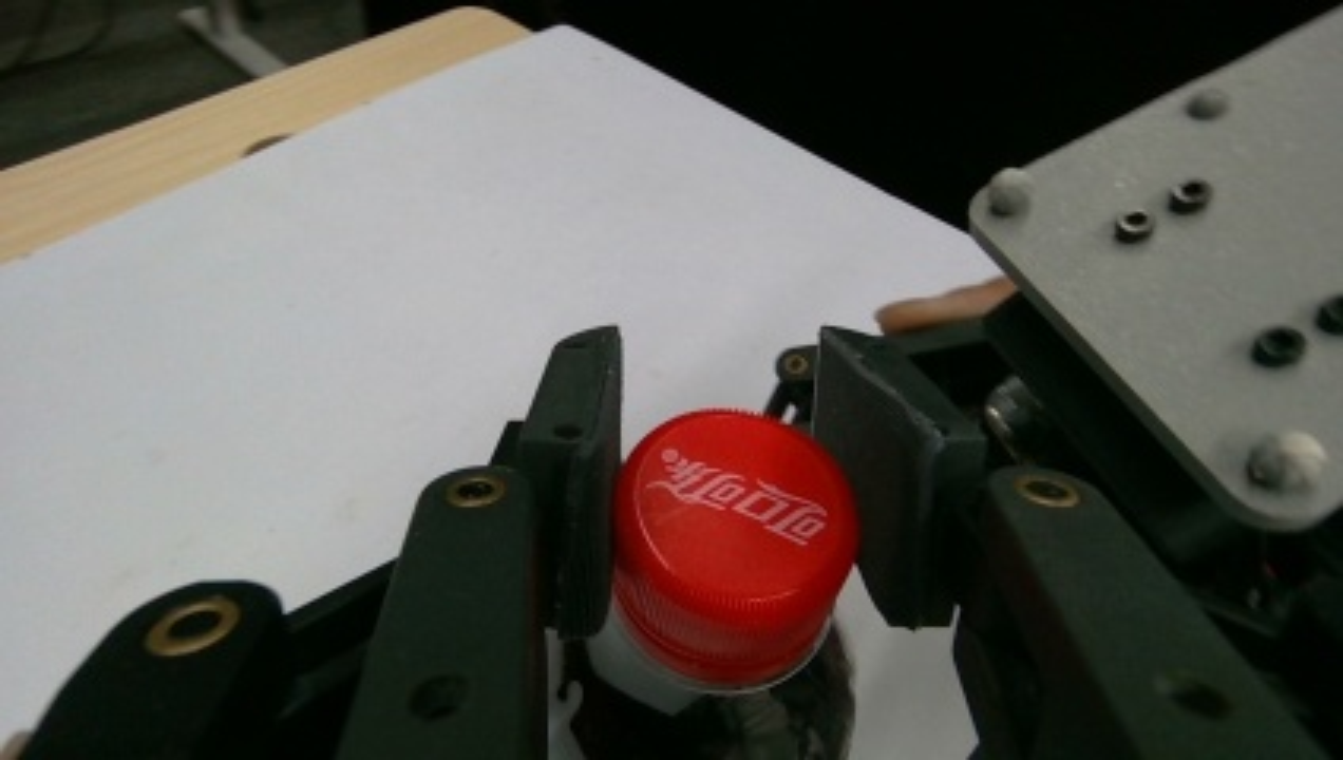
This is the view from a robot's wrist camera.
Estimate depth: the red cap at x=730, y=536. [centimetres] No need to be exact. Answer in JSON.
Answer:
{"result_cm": 10}
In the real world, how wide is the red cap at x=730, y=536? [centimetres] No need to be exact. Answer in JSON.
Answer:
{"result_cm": 3}
